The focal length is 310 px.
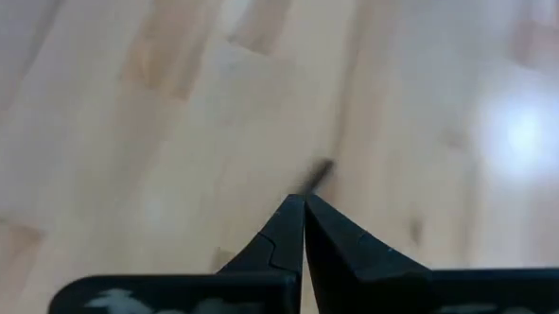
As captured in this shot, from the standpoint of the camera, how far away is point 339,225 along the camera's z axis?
0.079 m

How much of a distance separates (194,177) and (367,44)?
0.149 meters

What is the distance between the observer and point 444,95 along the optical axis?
22.3 cm

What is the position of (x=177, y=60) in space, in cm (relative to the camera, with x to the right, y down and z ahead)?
(-6.1, -5.8, 18.4)

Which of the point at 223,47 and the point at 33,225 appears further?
the point at 223,47

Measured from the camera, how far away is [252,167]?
7.18 inches

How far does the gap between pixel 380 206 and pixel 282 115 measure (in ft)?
0.280

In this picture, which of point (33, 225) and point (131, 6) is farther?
point (131, 6)

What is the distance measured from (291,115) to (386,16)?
0.358ft

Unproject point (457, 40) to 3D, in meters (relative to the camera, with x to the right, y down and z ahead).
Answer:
(0.138, -0.090, 0.236)

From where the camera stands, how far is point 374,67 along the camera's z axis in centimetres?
21.5

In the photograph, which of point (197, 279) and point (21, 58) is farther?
point (21, 58)

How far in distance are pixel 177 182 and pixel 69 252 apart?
62 millimetres

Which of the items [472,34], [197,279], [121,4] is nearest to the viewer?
[197,279]

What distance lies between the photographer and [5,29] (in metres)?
0.166

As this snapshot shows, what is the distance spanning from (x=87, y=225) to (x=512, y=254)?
0.269 meters

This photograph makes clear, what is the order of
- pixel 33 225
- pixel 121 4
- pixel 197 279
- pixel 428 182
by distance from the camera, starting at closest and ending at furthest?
pixel 197 279 < pixel 33 225 < pixel 121 4 < pixel 428 182

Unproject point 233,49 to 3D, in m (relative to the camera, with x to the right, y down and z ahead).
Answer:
(-0.029, -0.068, 0.193)

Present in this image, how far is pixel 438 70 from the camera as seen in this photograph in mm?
227

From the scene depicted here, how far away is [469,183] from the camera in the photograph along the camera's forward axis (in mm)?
215

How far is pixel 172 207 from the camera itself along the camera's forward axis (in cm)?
16.9

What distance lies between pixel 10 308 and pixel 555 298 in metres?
0.200

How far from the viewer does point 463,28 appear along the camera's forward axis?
0.239 meters
